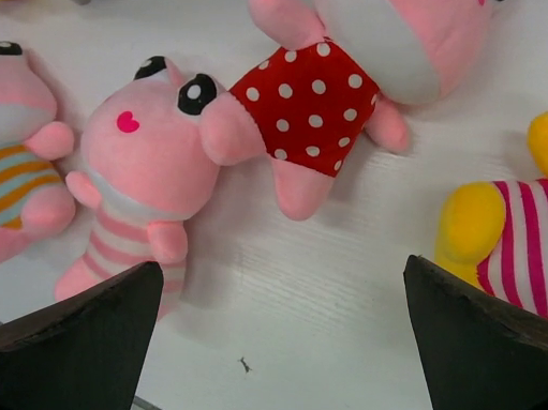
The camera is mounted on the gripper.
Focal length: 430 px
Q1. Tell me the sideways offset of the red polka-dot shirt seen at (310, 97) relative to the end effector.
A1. For the red polka-dot shirt seen at (310, 97): 1.3cm right.

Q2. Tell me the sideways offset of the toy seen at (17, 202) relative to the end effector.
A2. For the toy seen at (17, 202): 22.1cm left.

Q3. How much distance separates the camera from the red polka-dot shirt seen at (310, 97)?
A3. The depth is 23.9cm.

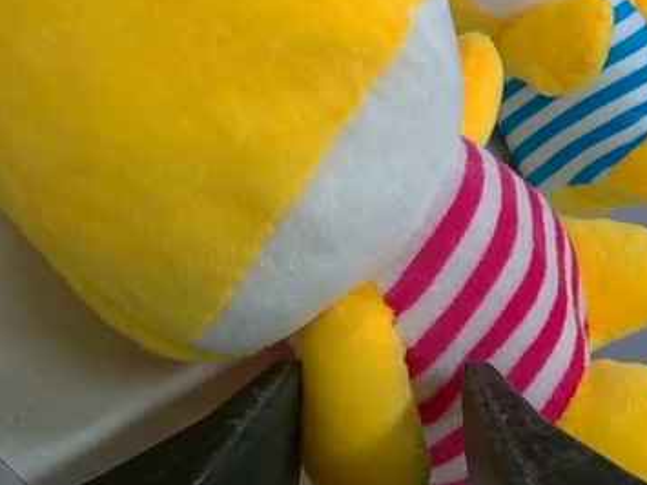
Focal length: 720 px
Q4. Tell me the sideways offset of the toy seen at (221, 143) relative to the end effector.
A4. For the toy seen at (221, 143): 2.3cm left.

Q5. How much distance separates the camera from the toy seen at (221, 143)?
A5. The depth is 10.9cm.

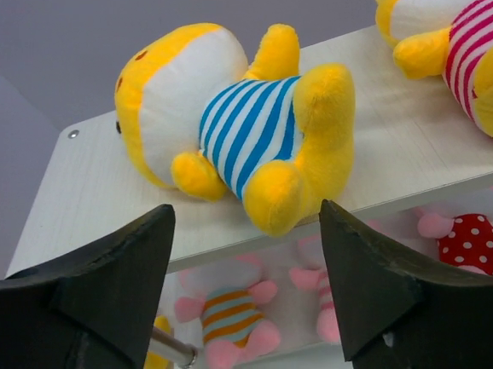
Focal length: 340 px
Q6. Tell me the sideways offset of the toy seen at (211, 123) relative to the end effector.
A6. For the toy seen at (211, 123): 2.2cm left.

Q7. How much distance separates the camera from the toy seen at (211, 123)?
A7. The depth is 20.3cm.

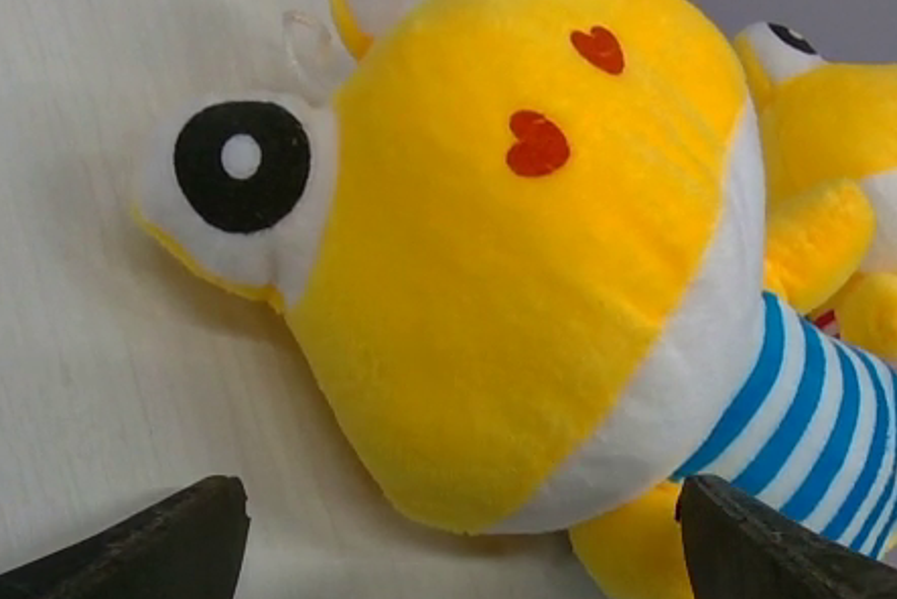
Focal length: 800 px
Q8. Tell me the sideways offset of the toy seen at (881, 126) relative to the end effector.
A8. For the toy seen at (881, 126): 14.7cm right.

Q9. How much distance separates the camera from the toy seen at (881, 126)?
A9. The depth is 28.4cm.

